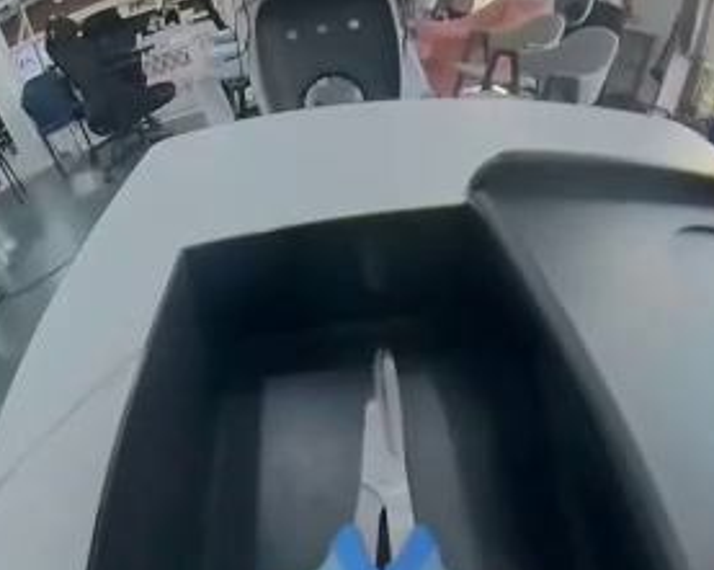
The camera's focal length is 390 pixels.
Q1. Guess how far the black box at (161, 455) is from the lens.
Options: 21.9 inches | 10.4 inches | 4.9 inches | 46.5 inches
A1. 4.9 inches

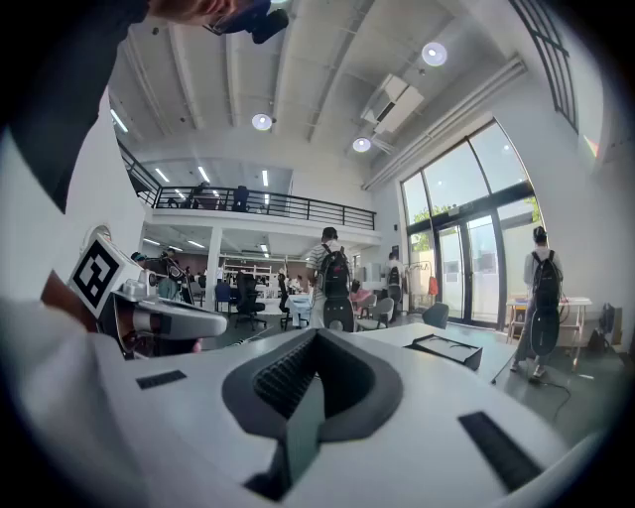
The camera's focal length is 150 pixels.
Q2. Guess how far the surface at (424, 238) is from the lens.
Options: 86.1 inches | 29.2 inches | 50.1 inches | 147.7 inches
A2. 147.7 inches

